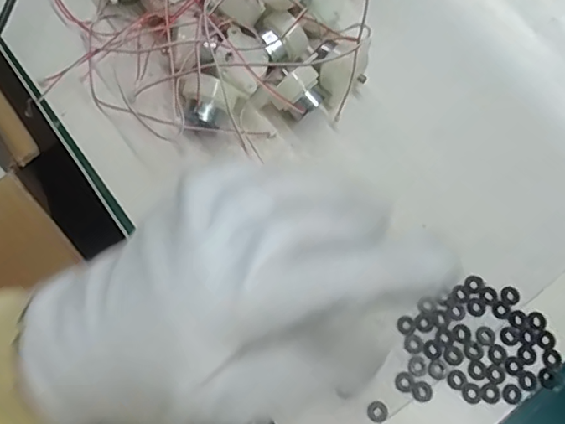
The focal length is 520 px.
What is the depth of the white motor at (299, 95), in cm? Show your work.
Opposite edges: (297, 66), (297, 119)
Physical size ≈ 3.2 cm
Apparent size = 119 - 66 = 53 px
Distance = focal length · physical size / apparent size = 520 · 3.2 / 53 = 31.4 cm
